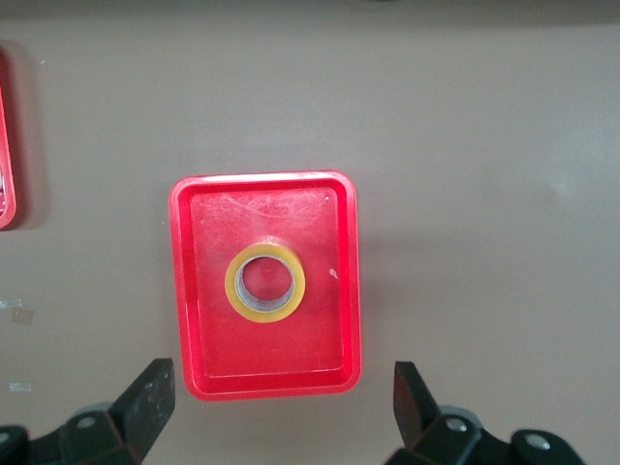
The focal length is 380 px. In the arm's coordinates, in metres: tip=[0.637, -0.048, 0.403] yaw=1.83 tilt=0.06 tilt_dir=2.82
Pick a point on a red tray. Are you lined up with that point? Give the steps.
Red tray: at (242, 354)
Going straight down, the gripper lands at: (293, 260)
Offset right in the picture: about -0.083 m
Offset up in the picture: about -0.153 m
Picture right, in the arm's axes = (cos(yaw), sin(yaw)) = (cos(1.83), sin(1.83)) = (-0.256, 0.967)
Picture up, in the arm's axes = (-sin(yaw), cos(yaw)) = (-0.967, -0.256)
Move = offset right * picture right + offset up * picture up = -0.083 * (-0.256, 0.967) + (-0.153) * (-0.967, -0.256) = (0.169, -0.041) m
Target = tip + move = (0.637, -0.048) + (0.169, -0.041) = (0.806, -0.089) m
Distance to move = sqrt(0.169^2 + (-0.041)^2) = 0.174 m
Lined up (within 0.02 m)? 0.174 >= 0.02, so no
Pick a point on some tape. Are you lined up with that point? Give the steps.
Tape: at (259, 310)
Going straight down, the gripper lands at: (293, 260)
Offset right in the picture: about -0.050 m
Offset up in the picture: about -0.072 m
Picture right, in the arm's axes = (cos(yaw), sin(yaw)) = (cos(1.83), sin(1.83)) = (-0.256, 0.967)
Picture up, in the arm's axes = (-sin(yaw), cos(yaw)) = (-0.967, -0.256)
Move = offset right * picture right + offset up * picture up = -0.050 * (-0.256, 0.967) + (-0.072) * (-0.967, -0.256) = (0.082, -0.030) m
Target = tip + move = (0.637, -0.048) + (0.082, -0.030) = (0.719, -0.078) m
Distance to move = sqrt(0.082^2 + (-0.030)^2) = 0.087 m
Lined up (within 0.02 m)? 0.087 >= 0.02, so no
